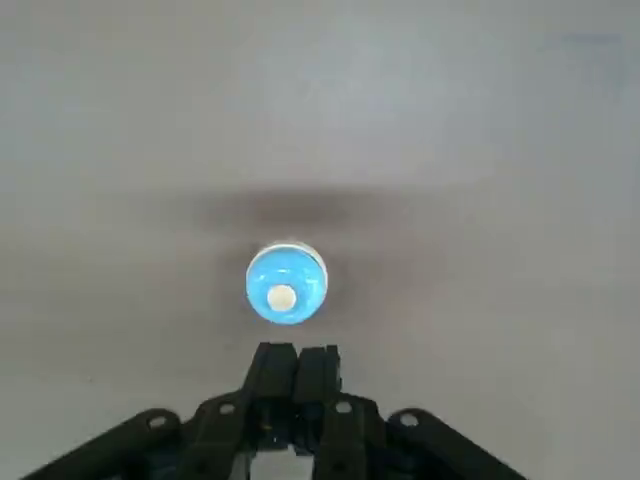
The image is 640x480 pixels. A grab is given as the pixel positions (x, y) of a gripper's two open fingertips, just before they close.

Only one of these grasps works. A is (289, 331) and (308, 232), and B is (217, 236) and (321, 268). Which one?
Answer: A

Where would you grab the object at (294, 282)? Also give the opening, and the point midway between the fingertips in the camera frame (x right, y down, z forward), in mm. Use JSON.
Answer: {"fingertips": [[236, 263], [338, 296]], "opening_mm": 83, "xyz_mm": [-27, 28, 301]}

